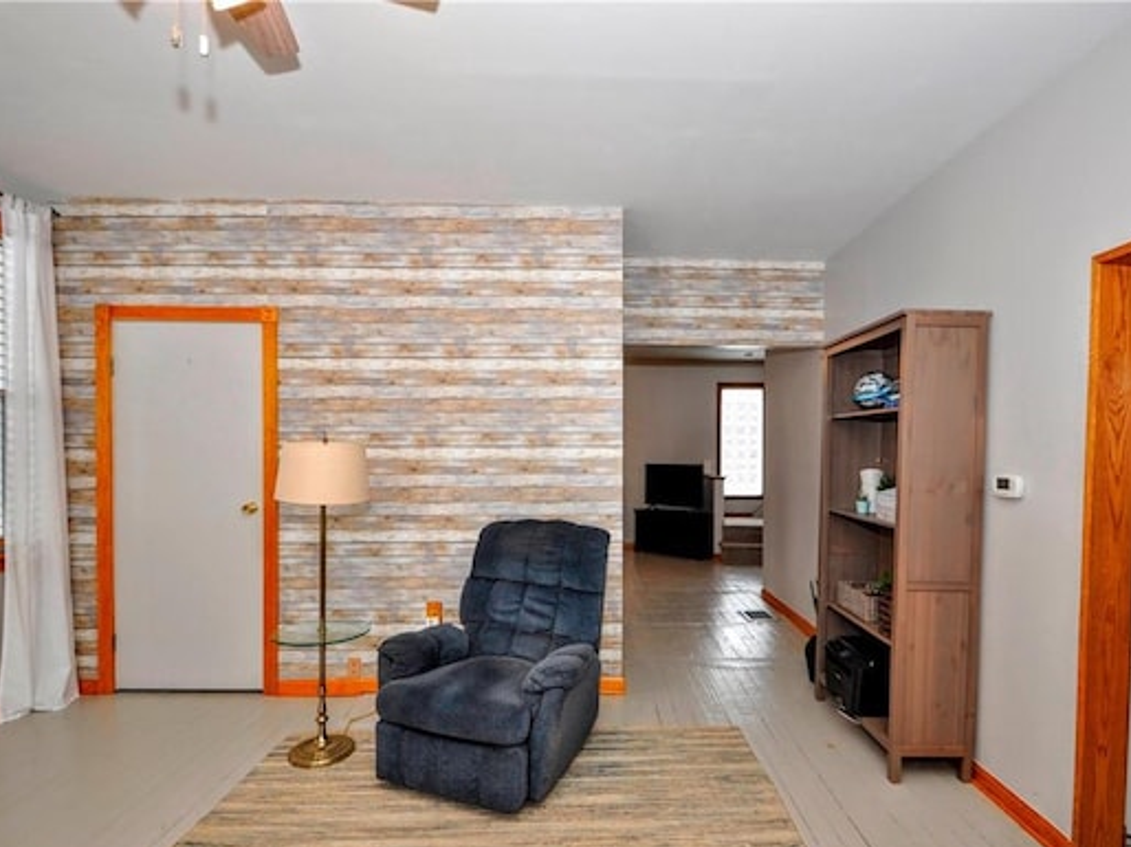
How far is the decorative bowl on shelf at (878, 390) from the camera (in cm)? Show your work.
Opposite edges: (851, 390), (899, 390)
Actual size ≈ 23.4 cm
Size in the image = 899 − 851 = 48 px
Focal length ≈ 680 px
Distance from the camera = focal length × actual size / size in the image = 680 × 23.4 / 48 = 331.5 cm
